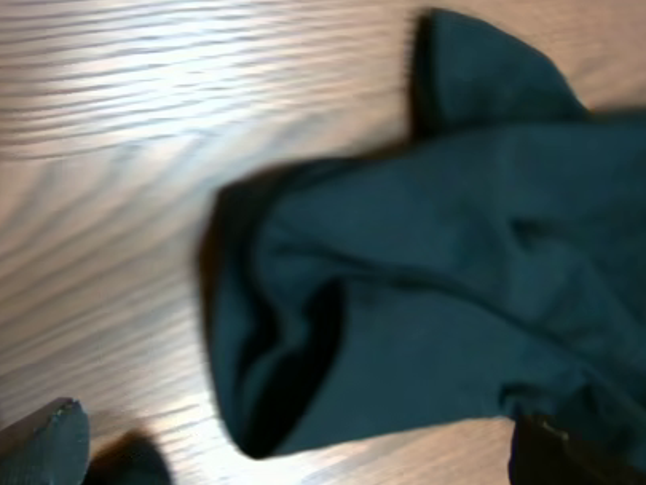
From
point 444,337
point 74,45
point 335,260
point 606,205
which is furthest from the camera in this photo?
point 606,205

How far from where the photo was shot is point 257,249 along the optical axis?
23.2cm

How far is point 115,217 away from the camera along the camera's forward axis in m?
0.213

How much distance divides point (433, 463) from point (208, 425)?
151 mm

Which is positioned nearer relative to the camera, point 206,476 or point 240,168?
point 240,168

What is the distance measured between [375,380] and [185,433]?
0.316 feet

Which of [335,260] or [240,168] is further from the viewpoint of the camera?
[335,260]

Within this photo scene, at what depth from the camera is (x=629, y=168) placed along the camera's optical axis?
33.1 cm

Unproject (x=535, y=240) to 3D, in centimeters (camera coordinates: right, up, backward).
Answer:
(12.3, 0.1, -30.6)

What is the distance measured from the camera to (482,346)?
0.298 meters

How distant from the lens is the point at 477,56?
10.50 inches

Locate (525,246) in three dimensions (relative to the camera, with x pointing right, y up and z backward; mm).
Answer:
(117, -2, -303)

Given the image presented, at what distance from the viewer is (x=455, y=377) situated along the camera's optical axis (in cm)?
29.5

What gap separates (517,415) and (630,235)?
140 mm

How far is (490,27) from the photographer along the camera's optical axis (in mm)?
266

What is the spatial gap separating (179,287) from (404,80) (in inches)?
5.81

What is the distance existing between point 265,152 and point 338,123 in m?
0.039

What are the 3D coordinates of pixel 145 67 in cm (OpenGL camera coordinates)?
(-7.2, 7.1, -20.7)

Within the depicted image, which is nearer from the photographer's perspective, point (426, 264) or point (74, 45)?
point (74, 45)

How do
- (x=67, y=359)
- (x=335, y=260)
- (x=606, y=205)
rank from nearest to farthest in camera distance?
1. (x=67, y=359)
2. (x=335, y=260)
3. (x=606, y=205)

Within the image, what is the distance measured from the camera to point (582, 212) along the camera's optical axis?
0.324m

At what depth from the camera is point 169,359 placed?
9.32 inches

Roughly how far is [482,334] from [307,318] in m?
0.108
